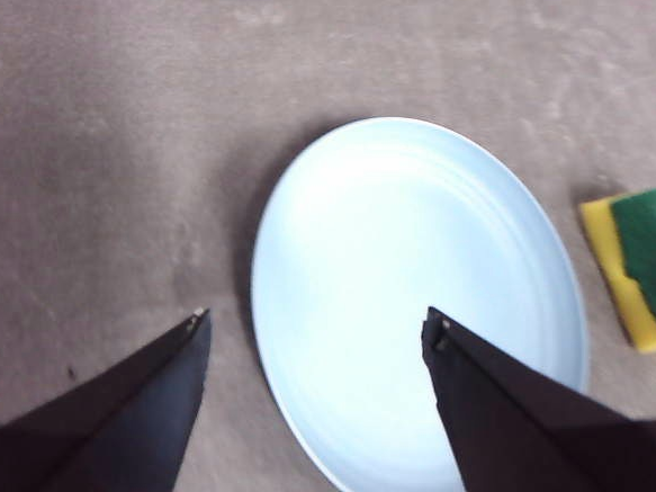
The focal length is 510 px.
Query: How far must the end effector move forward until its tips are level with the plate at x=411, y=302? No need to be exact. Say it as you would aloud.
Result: thirteen centimetres
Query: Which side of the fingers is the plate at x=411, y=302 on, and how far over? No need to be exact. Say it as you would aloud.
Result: right by five centimetres
